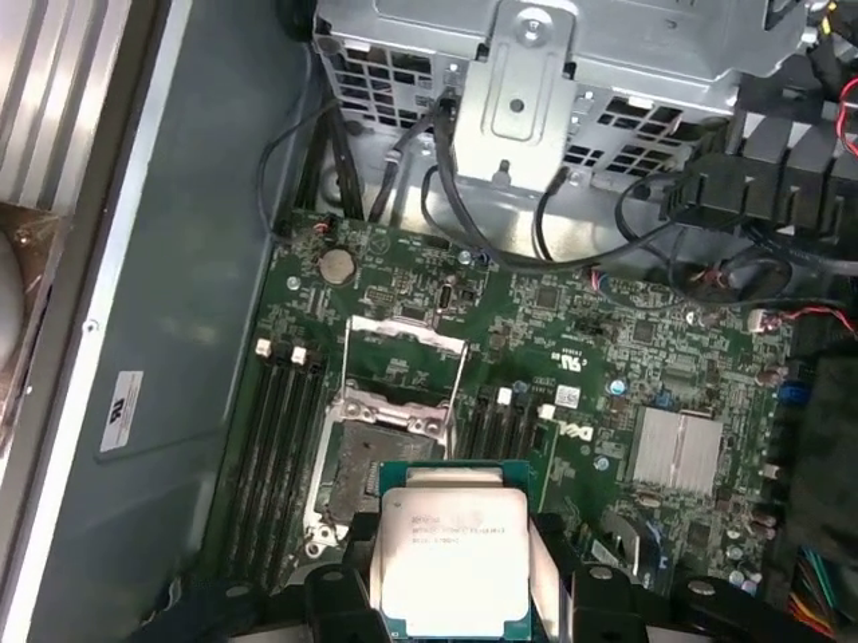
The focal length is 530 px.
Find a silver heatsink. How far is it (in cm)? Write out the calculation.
Location: (677, 445)
Edges: (636, 443), (718, 459)
Size in the image = sqrt((718 - 636)**2 + (459 - 443)**2) = 84 px
Actual size ~ 4.6 cm
Distance = focal length * actual size / size in the image = 530 * 4.6 / 84 = 29.0 cm
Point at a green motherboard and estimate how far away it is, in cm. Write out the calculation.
Location: (638, 411)
Edges: (238, 389), (758, 499)
Size in the image = sqrt((758 - 238)**2 + (499 - 389)**2) = 532 px
Actual size ~ 30.2 cm
Distance = focal length * actual size / size in the image = 530 * 30.2 / 532 = 30.1 cm
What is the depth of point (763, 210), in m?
0.234
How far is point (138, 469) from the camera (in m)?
0.219
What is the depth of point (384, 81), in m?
0.272
